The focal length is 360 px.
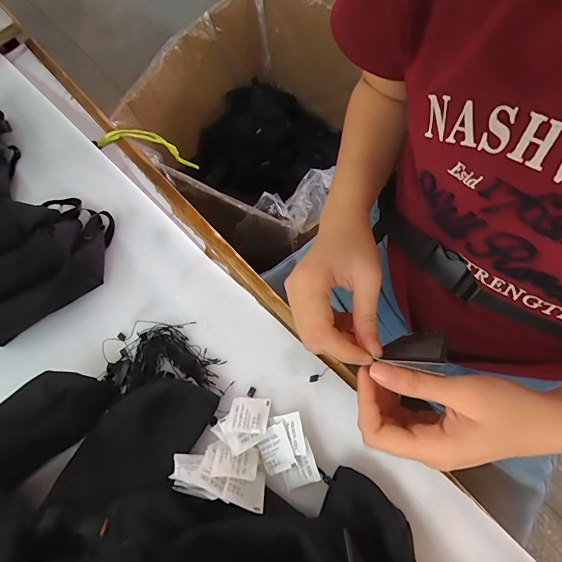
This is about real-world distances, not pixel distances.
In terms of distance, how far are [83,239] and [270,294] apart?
0.807 feet

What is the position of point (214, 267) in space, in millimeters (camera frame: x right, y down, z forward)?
(-85, -17, 455)

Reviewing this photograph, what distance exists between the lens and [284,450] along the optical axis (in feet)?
1.16

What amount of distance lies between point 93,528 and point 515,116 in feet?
1.48

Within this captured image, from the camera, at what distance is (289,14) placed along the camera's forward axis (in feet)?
3.39

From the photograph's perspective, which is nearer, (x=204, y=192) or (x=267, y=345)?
(x=267, y=345)

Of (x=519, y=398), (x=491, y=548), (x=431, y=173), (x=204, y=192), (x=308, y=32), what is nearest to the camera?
(x=519, y=398)

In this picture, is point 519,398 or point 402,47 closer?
point 519,398

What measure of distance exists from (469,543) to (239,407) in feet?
0.80

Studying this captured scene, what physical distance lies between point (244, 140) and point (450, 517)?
962 mm

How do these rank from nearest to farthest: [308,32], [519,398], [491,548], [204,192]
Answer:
[519,398], [491,548], [204,192], [308,32]

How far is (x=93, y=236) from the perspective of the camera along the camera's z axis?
454 mm

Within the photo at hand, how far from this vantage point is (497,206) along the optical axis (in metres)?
0.24

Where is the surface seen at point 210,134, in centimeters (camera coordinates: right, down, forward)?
(-19.8, -41.0, 100.3)

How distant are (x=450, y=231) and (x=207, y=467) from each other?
302mm

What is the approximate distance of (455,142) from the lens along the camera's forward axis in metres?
0.24

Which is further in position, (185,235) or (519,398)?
(185,235)

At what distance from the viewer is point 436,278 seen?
0.33 meters

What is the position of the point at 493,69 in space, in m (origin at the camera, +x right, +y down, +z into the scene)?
(0.124, -0.123, 0.208)

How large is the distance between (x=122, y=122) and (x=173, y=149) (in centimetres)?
30.7

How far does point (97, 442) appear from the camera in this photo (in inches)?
14.44

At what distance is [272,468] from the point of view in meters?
0.36

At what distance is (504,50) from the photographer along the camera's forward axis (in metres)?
0.20
